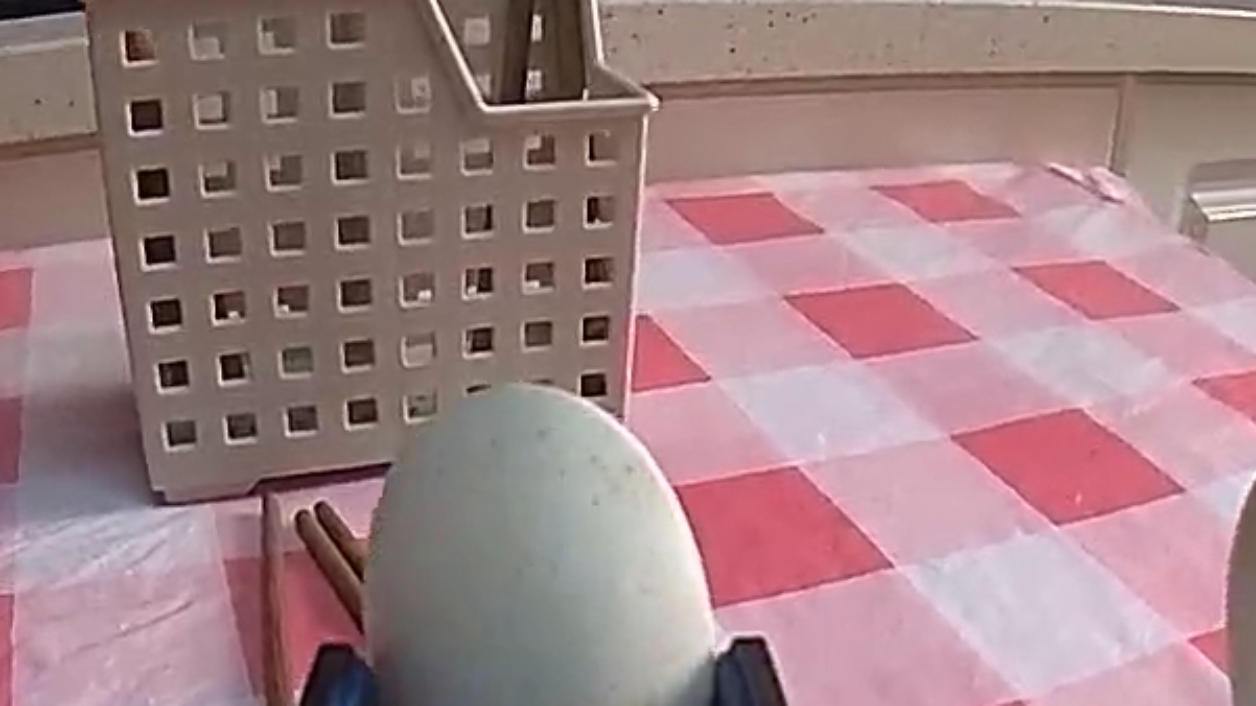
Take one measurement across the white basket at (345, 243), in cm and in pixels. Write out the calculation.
True span: about 14.1 cm
Edge pixels: (108, 227), (643, 155)
Span in the image = sqrt((643 - 108)^2 + (227 - 155)^2) = 540 px
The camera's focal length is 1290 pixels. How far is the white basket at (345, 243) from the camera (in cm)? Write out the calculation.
Depth = focal length * true span / span in the image = 1290 * 14.1 / 540 = 33.7 cm
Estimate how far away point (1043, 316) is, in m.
0.482
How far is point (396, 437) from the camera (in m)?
0.362
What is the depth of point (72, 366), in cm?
43.1
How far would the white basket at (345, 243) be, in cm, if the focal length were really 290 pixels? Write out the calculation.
Depth = focal length * true span / span in the image = 290 * 14.1 / 540 = 7.6 cm
